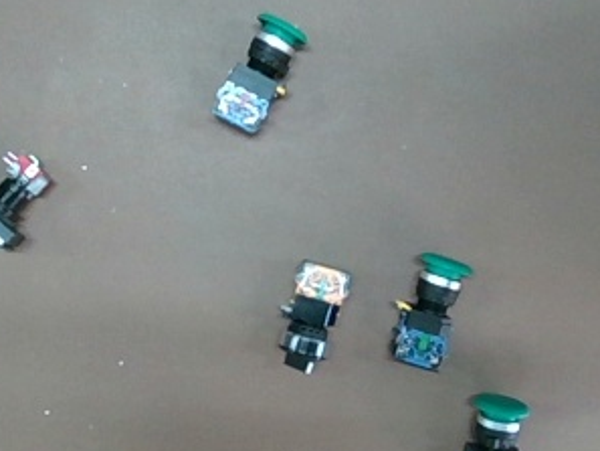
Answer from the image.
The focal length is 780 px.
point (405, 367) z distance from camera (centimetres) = 57.7
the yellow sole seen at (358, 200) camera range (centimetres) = not in the image
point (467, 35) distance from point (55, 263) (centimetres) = 33.9
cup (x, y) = not found
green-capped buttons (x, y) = (427, 314)
